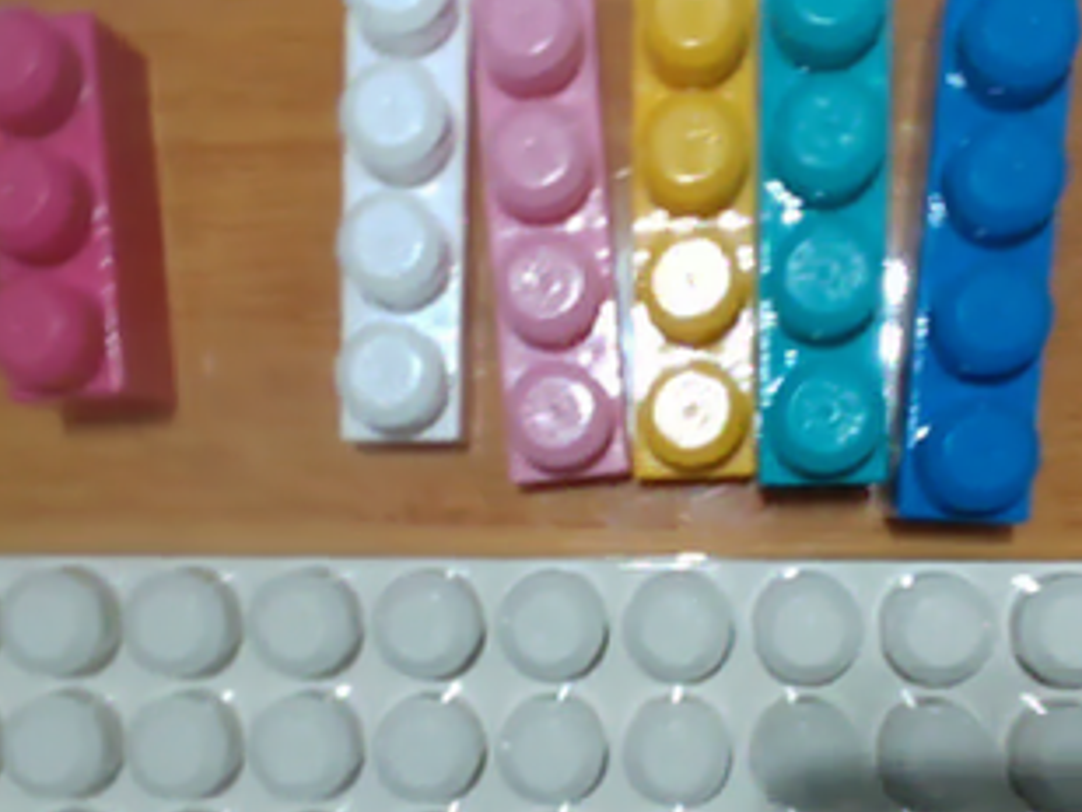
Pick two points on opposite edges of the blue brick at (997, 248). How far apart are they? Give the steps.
True span ≈ 3.0 cm
Endpoints: (922, 241), (1051, 254)
Span in the image = √((1051 - 922)² + (254 - 241)²) = 130 px
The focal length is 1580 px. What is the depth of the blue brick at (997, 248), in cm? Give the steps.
Depth = focal length × true span / span in the image = 1580 × 3.0 / 130 = 36.5 cm
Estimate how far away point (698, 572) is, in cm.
39.2
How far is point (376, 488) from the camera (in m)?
0.432
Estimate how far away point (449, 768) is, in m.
0.401
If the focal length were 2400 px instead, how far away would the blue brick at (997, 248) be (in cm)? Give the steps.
Depth = focal length × true span / span in the image = 2400 × 3.0 / 130 = 55.4 cm
